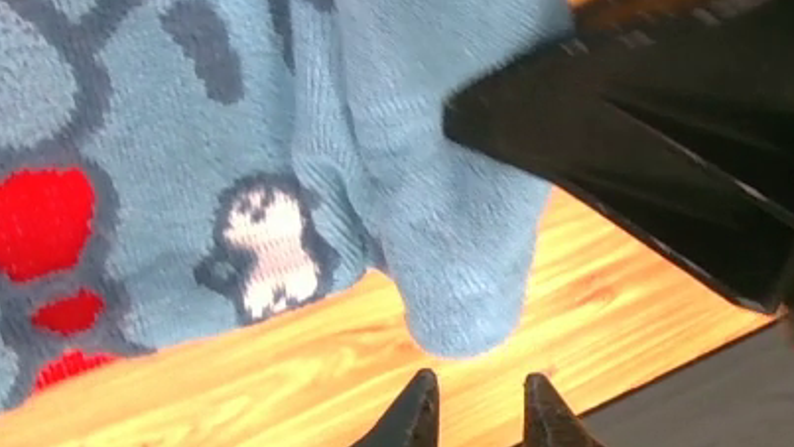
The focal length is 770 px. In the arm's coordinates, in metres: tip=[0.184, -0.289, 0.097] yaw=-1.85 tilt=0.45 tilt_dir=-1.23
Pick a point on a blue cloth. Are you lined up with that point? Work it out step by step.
Blue cloth: at (160, 44)
Where the gripper would land: (409, 266)
Gap right in the image ≈ -0.045 m
Gap up in the image ≈ 0.049 m
Image right, in the arm's axes = (cos(yaw), sin(yaw)) = (cos(-1.85), sin(-1.85)) = (-0.276, -0.961)
Image up, in the arm's axes = (-sin(yaw), cos(yaw)) = (0.961, -0.276)
Move = gap right × image right + gap up × image up = -0.045 × (-0.276, -0.961) + 0.049 × (0.961, -0.276) = (0.060, 0.030) m
Target = tip + move = (0.184, -0.289) + (0.060, 0.030) = (0.244, -0.259) m
Length of the move = √(0.060² + 0.030²) = 0.067 m
Lined up (within 0.02 m)? 0.067 ≥ 0.02, so no
